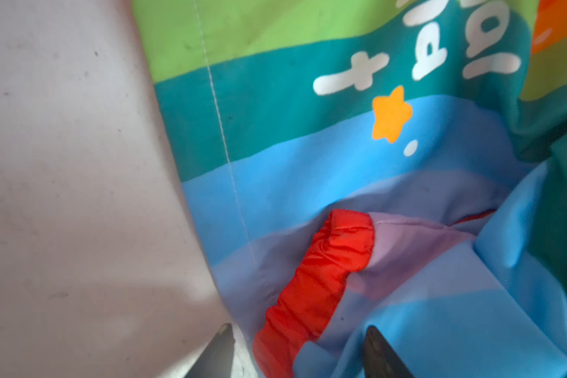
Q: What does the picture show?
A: A colourful striped piece of fabric with white lettering, a star and a gathered red edge lies on a pale surface, with two dark gripper tips at the bottom.
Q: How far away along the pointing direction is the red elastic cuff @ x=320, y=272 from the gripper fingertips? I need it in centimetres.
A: Roughly 2.0 cm
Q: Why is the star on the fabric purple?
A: It's orange, not purple.
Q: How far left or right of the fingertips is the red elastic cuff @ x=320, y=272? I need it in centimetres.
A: Right: 1.1 cm
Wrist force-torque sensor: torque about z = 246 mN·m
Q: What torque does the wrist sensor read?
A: 246 mN·m
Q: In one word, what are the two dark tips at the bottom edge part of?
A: Gripper
